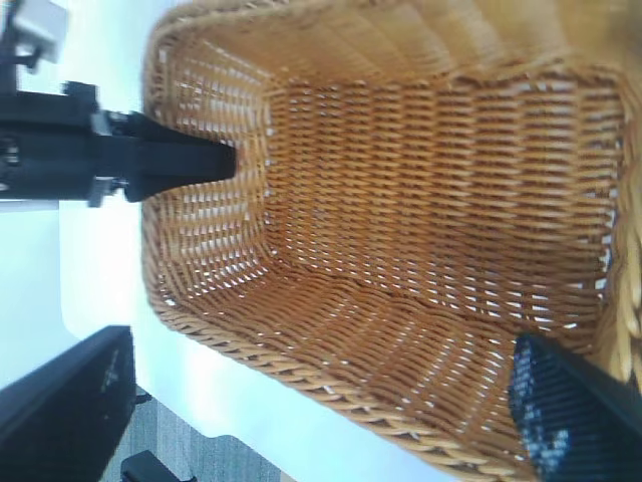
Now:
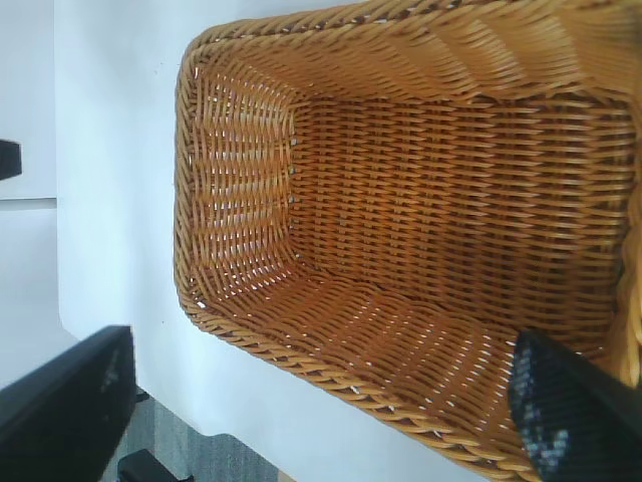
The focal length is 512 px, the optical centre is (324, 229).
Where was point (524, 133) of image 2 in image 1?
[507, 116]
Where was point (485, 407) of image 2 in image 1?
[466, 407]
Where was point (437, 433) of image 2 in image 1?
[415, 435]
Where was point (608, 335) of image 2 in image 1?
[596, 332]
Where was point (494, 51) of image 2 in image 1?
[474, 26]
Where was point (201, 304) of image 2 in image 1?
[170, 302]
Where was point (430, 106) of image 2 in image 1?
[409, 91]
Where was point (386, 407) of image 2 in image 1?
[361, 407]
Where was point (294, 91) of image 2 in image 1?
[268, 78]
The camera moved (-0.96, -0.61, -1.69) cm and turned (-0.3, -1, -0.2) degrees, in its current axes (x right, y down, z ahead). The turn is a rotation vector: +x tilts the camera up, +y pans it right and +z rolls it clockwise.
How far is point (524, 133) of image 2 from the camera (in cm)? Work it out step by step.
Match in image 1: (507, 116)
Lens distortion: small
Corrected for the turn = (507, 116) rotated by (0.3, 1, 0.2) degrees = (518, 113)
Disparity in y = 113 - 133 = -20 px
Pixels from centre = 113 - 229 = -116 px
Depth = (focal length × move down - pixels from centre × move ahead) / disparity = (512 × (-0.61) - (-116) × (-1.69)) / (-20) = (-312.32 - 196.04) / (-20) = -508.36 / (-20) = 25.4 cm
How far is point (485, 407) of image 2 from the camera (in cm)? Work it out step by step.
Match in image 1: (466, 407)
Lens distortion: small
Corrected for the turn = (466, 407) rotated by (0.3, 1, 0.2) degrees = (475, 405)
Disparity in x = 475 - 485 = -10 px
Pixels from centre = 475 - 324 = 151 px
Depth = (focal length × move right - pixels from centre × move ahead) / disparity = (512 × (-0.96) - 151 × (-1.69)) / (-10) = (-491.52 - (-255.19)) / (-10) = -236.33 / (-10) = 23.6 cm
